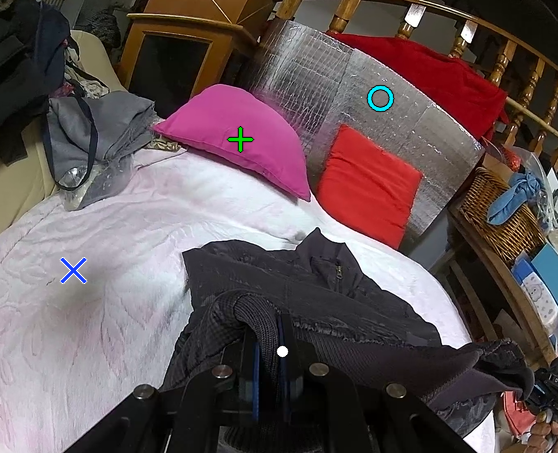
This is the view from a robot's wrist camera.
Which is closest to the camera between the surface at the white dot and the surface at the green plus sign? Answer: The surface at the white dot.
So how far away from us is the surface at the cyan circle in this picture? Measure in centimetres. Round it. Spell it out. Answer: Eighty-three centimetres.
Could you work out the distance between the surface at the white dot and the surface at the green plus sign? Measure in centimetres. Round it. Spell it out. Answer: Fifty-one centimetres.
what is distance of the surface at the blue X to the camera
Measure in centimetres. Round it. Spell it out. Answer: Twenty-eight centimetres.
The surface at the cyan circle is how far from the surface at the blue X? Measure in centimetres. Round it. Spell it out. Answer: One hundred four centimetres.
